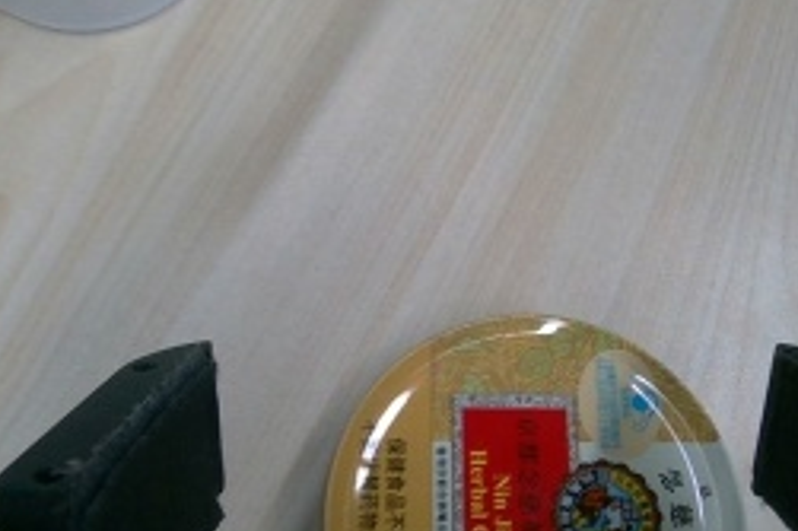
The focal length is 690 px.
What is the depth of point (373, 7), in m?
0.171
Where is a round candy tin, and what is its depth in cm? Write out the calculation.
Location: (535, 513)
Opposite edges: (329, 512), (739, 519)
Size in pixels = sqrt((739 - 329)^2 + (519 - 512)^2) = 410 px
True size ≈ 6.8 cm
Depth = focal length * true size / size in pixels = 690 * 6.8 / 410 = 11.4 cm
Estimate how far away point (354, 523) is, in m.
0.111
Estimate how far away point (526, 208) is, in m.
0.157
